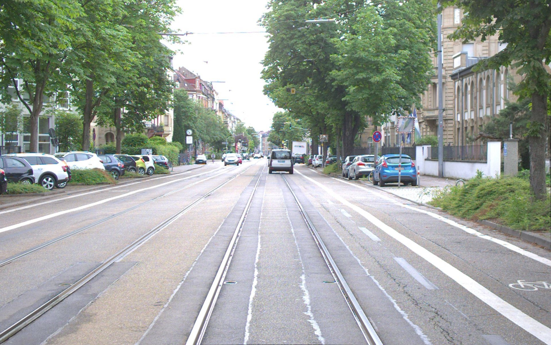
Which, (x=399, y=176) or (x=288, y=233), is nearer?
(x=288, y=233)

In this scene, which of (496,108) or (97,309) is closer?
(97,309)

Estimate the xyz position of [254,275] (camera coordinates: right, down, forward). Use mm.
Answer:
(-241, 1330, 12361)

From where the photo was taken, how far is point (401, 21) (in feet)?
214

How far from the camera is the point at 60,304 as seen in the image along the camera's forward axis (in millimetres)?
9932

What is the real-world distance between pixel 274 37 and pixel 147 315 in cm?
6618

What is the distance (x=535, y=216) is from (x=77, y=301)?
12.2 m

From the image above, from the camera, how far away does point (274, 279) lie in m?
12.0

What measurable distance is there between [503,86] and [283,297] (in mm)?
60844

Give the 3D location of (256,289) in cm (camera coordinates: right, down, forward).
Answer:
(-20, 135, 1114)

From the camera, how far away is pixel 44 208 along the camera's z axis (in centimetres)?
2742

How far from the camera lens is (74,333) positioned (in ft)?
27.2

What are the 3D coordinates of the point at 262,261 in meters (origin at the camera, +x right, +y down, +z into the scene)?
(-0.16, 1.30, 14.04)

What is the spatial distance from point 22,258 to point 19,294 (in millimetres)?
4036

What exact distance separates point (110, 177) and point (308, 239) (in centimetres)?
3128

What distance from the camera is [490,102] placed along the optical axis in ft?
243

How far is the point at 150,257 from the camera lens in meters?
14.4

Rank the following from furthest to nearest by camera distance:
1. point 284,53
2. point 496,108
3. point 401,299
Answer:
point 496,108
point 284,53
point 401,299

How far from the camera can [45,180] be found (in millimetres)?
39237

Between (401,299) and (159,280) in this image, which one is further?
(159,280)

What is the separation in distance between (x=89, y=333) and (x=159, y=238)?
9400 mm

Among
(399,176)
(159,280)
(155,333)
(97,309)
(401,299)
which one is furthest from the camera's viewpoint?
(399,176)

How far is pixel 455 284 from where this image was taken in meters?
11.8
